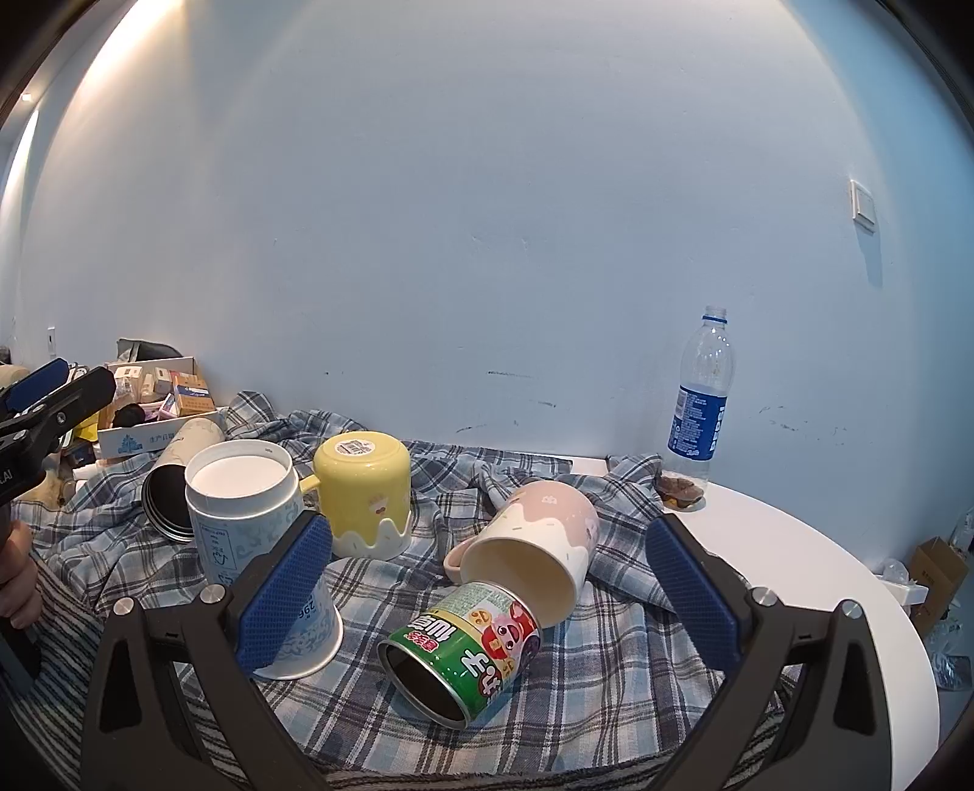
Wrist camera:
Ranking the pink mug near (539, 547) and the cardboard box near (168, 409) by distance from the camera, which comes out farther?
The cardboard box is the farther one.

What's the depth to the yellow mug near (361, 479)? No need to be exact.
10 in.

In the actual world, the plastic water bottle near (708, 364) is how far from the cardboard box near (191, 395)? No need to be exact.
About 25 in, straight-line.

